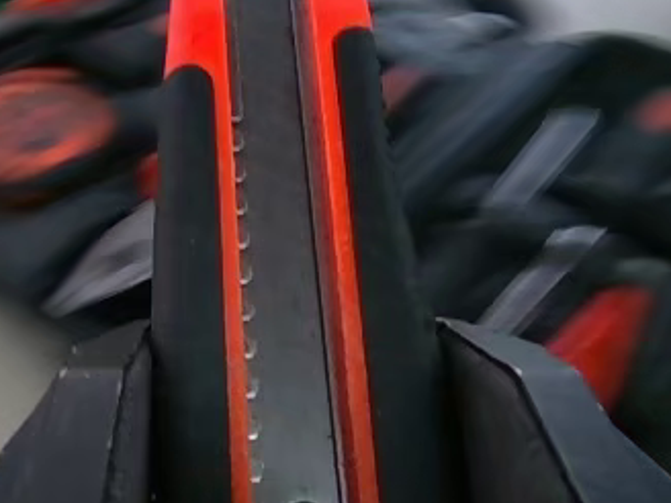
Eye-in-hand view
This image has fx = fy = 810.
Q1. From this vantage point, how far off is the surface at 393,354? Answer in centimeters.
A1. 8.8 centimeters or so.

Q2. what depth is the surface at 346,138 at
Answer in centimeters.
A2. Around 10.6 centimeters.

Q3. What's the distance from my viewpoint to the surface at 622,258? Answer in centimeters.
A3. The camera is 24.9 centimeters from the surface at 622,258.

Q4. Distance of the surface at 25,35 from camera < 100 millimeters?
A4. no

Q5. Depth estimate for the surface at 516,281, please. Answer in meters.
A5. Estimated at 0.237 meters.

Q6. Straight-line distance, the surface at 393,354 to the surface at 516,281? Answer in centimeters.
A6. My estimate is 15.6 centimeters.

